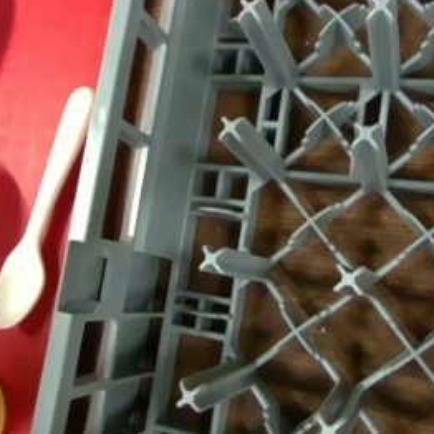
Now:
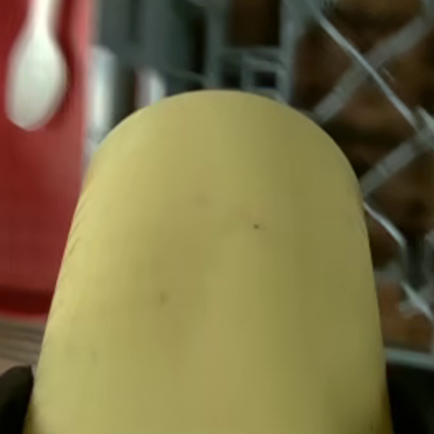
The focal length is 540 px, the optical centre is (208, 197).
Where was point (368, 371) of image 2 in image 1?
out of view
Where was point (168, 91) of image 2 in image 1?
[125, 333]
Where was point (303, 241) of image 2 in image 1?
out of view
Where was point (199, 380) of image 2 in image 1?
out of view
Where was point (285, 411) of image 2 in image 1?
out of view
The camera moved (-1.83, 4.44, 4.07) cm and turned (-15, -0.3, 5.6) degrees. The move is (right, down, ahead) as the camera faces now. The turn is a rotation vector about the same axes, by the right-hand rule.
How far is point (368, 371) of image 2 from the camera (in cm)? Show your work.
Same point in image 1: out of view, so can't triangulate
Depth by eye ≈ 8.9 cm
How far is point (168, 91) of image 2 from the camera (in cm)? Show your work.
Same point in image 1: (125, 333)
Lens distortion: small
With the camera's turn undone = (125, 333) rotated by (15, 0.3, -5.6) degrees = (137, 196)
Disparity in y = 196 - 91 = 105 px
Pixels from centre = 196 - 197 = -1 px
Depth = (focal length × move down - pixels from centre × move ahead) / disparity = (540 × 4.44 - (-1) × 4.07) / 105 = (2397.6 - (-4.07)) / 105 = 2401.67 / 105 = 22.9 cm
